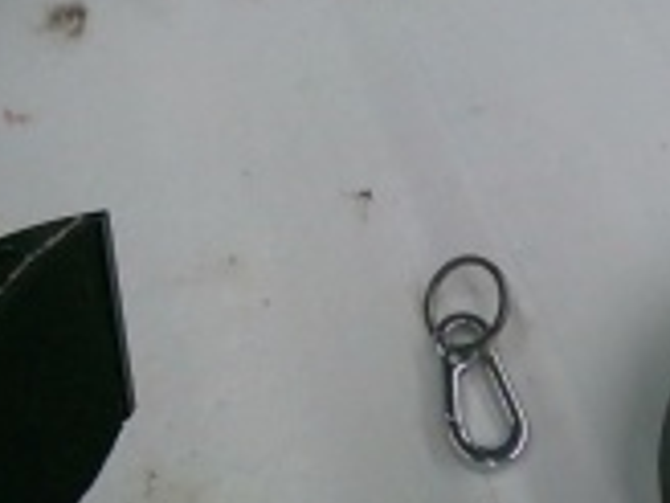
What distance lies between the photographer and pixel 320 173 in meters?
0.319

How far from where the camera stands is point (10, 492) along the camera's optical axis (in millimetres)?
73

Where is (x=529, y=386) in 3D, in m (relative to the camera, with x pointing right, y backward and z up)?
(0.059, -0.265, -0.040)

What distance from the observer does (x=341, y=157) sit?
0.323m

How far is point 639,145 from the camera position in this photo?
314 mm

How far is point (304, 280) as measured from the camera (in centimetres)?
29.4

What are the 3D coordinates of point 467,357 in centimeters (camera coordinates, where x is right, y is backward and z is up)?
(4.0, -26.6, -3.2)

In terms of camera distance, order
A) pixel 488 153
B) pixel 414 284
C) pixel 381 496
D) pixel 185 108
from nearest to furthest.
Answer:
pixel 381 496 < pixel 414 284 < pixel 488 153 < pixel 185 108

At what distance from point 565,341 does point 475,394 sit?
0.110 feet

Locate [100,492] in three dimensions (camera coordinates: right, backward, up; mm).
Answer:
(-63, -259, -66)

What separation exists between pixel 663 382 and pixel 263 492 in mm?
122

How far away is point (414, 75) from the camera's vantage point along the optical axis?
0.344m

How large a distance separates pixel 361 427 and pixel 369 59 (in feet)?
0.511

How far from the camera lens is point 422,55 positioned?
351mm

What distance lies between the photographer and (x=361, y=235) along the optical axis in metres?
0.302

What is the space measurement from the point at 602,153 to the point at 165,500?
0.187 metres

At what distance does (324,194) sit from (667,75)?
0.473 feet

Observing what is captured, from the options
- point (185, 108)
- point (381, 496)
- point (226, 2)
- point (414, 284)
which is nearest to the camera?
point (381, 496)

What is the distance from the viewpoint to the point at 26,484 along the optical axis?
0.075 m

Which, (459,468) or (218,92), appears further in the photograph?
(218,92)

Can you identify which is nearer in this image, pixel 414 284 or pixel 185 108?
pixel 414 284

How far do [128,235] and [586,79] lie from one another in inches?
7.06

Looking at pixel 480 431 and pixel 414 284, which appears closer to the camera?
pixel 480 431
